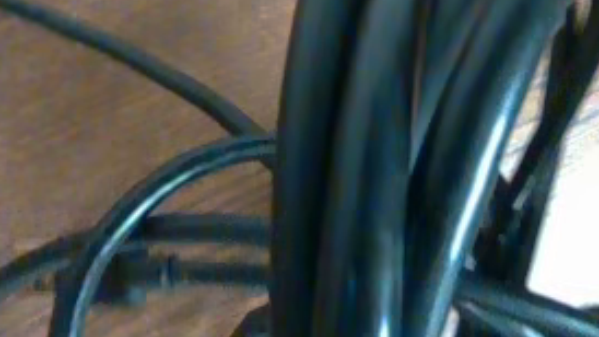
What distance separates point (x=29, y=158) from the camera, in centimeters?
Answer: 21.9 cm.
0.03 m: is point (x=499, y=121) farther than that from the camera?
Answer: Yes.
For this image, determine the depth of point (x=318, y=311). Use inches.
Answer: 2.5 in.
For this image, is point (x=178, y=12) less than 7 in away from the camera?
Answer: No.
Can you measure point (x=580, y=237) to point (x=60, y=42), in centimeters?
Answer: 20.7 cm.
